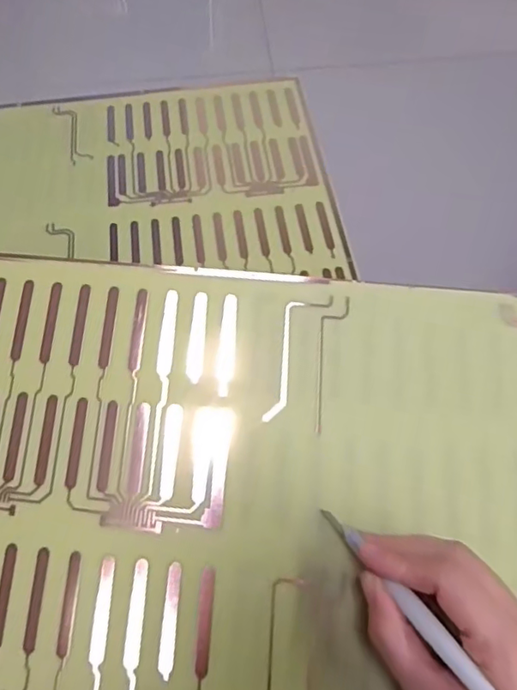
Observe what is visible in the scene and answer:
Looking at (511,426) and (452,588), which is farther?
(511,426)

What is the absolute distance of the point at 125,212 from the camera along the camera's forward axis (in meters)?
0.50

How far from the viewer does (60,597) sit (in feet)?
1.05

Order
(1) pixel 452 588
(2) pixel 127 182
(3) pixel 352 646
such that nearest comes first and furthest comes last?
1. (1) pixel 452 588
2. (3) pixel 352 646
3. (2) pixel 127 182

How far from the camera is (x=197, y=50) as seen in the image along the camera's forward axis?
1911mm

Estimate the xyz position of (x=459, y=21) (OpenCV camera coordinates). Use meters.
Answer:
(0.653, -1.066, 1.815)

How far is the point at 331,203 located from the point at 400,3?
166.4 centimetres

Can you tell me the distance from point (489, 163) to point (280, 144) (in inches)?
58.29

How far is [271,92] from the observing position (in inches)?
22.81

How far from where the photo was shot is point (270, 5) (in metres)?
1.69

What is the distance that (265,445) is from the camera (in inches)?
13.43

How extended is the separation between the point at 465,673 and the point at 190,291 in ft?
0.78

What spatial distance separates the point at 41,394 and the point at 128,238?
0.649 ft

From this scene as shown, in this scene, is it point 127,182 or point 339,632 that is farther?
point 127,182

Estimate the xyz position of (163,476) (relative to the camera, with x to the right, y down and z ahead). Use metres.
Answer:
(-0.059, 0.077, 0.337)

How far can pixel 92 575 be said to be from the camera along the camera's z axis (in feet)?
1.06

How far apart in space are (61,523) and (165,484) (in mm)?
65

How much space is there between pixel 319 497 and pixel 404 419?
0.227 feet

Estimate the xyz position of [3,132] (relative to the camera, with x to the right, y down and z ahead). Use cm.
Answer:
(-27.0, -22.5, 54.2)

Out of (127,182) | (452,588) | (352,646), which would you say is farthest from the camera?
(127,182)

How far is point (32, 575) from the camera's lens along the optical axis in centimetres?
32.2

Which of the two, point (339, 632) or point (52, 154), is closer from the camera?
point (339, 632)

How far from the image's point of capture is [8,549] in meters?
0.32
